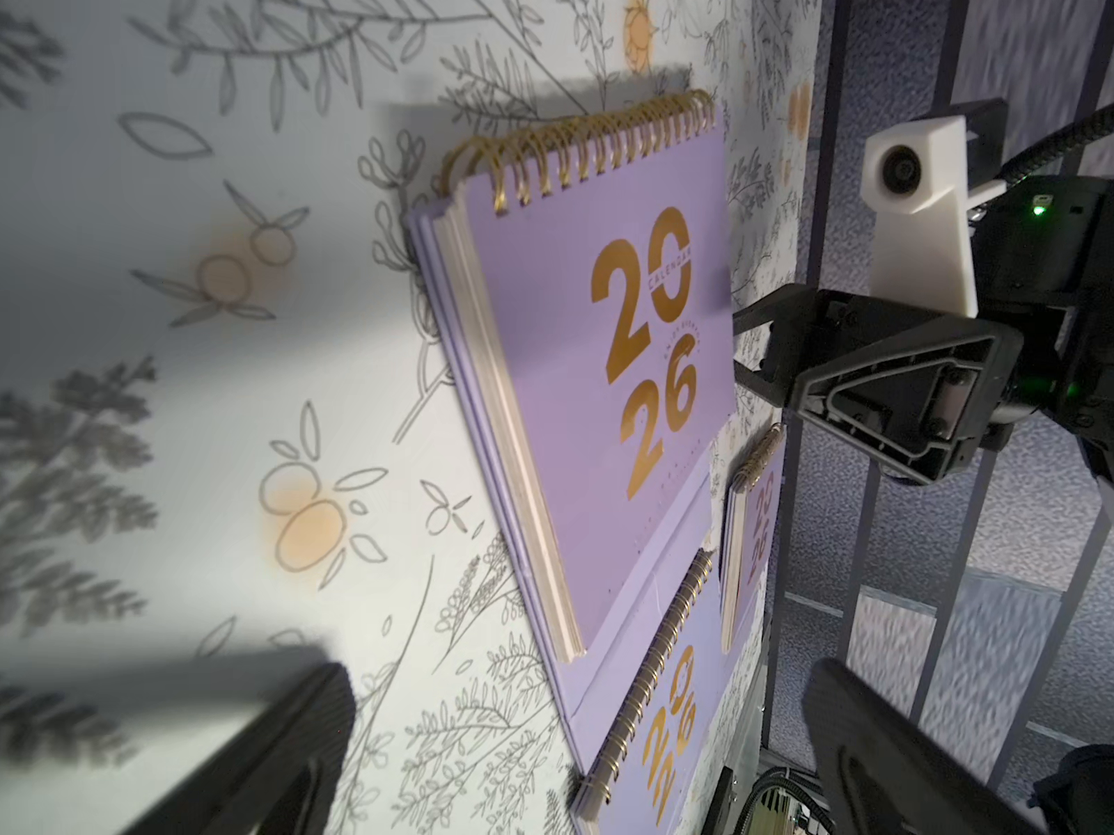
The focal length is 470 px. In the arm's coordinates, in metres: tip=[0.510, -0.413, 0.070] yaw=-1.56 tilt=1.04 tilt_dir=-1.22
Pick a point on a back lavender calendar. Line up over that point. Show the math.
Back lavender calendar: at (578, 280)
Where the gripper would land: (433, 614)
Gap right in the image ≈ 0.042 m
Gap up in the image ≈ 0.078 m
Image right, in the arm's axes = (cos(yaw), sin(yaw)) = (cos(-1.56), sin(-1.56)) = (0.011, -1.000)
Image up, in the arm's axes = (-sin(yaw), cos(yaw)) = (1.000, 0.011)
Move = gap right × image right + gap up × image up = 0.042 × (0.011, -1.000) + 0.078 × (1.000, 0.011) = (0.078, -0.041) m
Goal = tip + move = (0.510, -0.413) + (0.078, -0.041) = (0.588, -0.454) m
Length of the move = √(0.078² + (-0.041)²) = 0.088 m
Lined up already (within 0.02 m)? 0.088 ≥ 0.02, so no
